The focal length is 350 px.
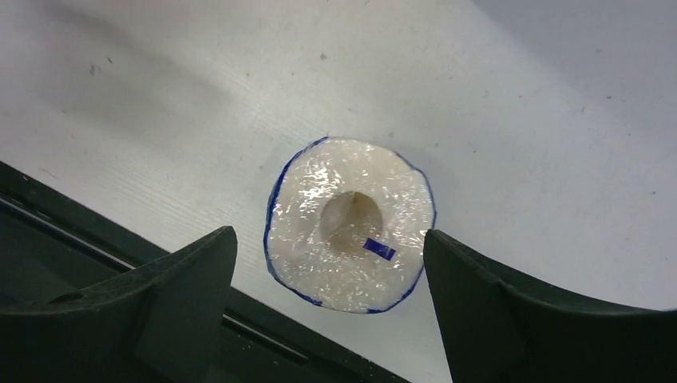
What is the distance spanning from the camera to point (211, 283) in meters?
0.12

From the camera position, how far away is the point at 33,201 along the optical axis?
0.30 metres

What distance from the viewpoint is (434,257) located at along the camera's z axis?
0.13m

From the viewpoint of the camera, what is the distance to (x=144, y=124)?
30.7cm

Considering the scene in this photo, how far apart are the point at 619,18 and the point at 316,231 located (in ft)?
1.21

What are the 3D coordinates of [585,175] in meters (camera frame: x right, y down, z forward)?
(0.245, -0.015, 0.337)

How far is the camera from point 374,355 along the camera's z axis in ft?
1.08

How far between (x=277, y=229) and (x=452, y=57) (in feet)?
0.78

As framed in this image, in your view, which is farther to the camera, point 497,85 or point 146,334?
point 497,85

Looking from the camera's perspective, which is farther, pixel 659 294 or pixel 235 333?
pixel 659 294

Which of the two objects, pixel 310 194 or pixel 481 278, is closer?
pixel 481 278

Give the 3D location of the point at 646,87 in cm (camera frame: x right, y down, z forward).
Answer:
(30.6, -10.2, 33.8)

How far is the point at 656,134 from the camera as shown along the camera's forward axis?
340 millimetres

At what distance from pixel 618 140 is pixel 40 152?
54.1 centimetres

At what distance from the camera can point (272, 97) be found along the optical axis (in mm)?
314

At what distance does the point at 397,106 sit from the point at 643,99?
24.7cm

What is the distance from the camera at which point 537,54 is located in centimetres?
32.9
